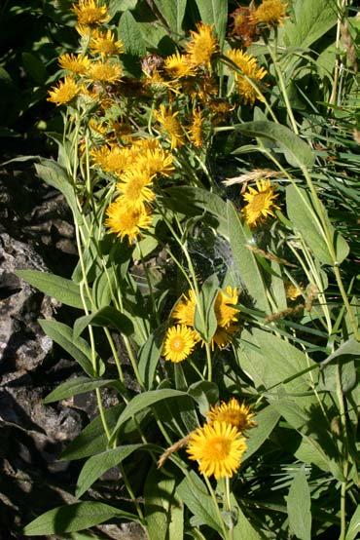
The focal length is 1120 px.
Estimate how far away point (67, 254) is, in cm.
97.5
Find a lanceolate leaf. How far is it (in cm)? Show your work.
Pixel: (74, 518)
Edge pixels: (24, 527), (135, 516)
Apparent size = √((135 - 24)² + (527 - 516)²) = 112 px
Real size ≈ 7.6 cm
Distance = focal length · real size / apparent size = 1120 · 7.6 / 112 = 76.0 cm
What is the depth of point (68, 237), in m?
0.99
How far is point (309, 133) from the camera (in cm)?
98.7
